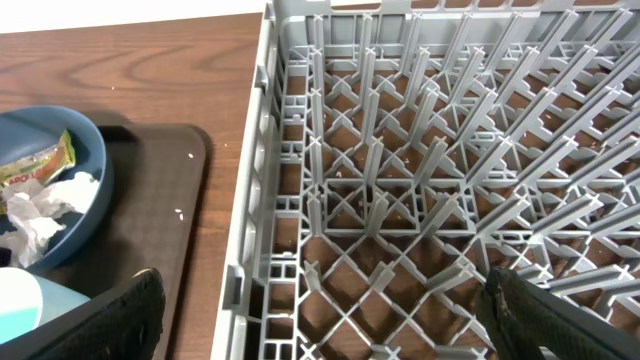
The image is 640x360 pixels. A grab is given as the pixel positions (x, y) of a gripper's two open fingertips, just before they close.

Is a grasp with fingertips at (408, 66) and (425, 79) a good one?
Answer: Yes

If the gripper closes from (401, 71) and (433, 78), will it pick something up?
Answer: Yes

